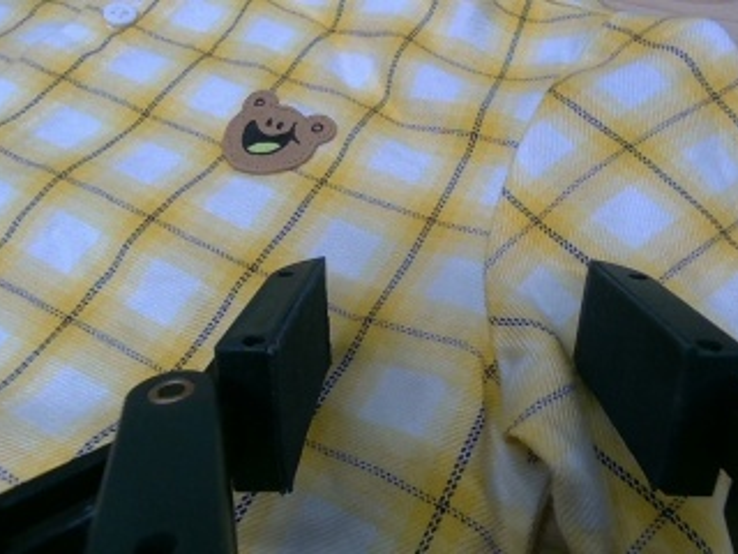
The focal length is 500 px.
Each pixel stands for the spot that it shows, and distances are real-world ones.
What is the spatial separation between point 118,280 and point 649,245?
0.124 m

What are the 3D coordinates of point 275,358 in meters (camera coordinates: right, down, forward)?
(-0.012, 0.011, 0.066)

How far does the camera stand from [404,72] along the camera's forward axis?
147mm

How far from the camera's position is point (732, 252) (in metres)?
0.115

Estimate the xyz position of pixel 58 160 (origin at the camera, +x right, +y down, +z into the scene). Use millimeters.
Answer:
(-82, -31, 138)

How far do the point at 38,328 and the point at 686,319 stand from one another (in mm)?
126

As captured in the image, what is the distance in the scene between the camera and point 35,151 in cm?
14.0

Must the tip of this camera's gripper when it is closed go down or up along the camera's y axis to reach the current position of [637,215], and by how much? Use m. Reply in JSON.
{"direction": "up", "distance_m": 0.021}

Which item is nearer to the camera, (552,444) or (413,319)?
(552,444)

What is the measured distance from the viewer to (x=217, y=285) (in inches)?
4.62

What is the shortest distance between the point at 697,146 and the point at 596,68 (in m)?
0.035

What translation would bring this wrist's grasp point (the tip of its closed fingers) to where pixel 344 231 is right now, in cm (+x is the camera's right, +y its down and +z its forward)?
(-2.3, -1.7, 1.1)

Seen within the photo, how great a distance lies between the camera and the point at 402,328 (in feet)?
0.354

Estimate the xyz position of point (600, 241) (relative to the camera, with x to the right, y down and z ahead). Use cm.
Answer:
(5.5, -0.8, 11.4)

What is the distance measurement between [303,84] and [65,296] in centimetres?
8.4

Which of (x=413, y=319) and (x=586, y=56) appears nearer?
(x=413, y=319)

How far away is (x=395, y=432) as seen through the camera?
96 mm

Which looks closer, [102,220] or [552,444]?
[552,444]

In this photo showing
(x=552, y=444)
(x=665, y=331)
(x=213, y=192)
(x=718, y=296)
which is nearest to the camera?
(x=665, y=331)

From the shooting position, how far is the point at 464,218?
122 mm

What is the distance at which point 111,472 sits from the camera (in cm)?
5.2

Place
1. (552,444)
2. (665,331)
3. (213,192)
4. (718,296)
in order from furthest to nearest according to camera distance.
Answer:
(213,192) > (718,296) > (552,444) > (665,331)

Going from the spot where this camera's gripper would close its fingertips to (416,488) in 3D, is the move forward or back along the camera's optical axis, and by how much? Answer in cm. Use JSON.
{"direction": "back", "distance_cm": 2.2}

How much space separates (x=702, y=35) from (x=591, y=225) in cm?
6.4

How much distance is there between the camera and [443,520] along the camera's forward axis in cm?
8.7

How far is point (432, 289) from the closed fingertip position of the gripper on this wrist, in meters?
0.005

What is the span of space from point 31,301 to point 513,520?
112 millimetres
